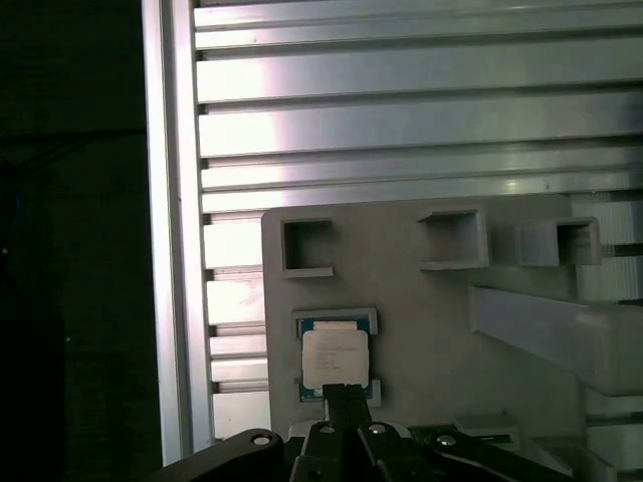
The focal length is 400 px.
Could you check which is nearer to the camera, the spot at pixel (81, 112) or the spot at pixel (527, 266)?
Going with the spot at pixel (527, 266).
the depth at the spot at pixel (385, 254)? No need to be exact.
About 278 mm.
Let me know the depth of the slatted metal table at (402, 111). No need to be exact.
The depth is 287 mm.
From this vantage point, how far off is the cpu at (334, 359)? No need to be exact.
About 259 mm.
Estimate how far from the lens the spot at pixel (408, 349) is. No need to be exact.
Estimated at 275 mm.
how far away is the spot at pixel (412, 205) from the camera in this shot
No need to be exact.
280 mm or so.
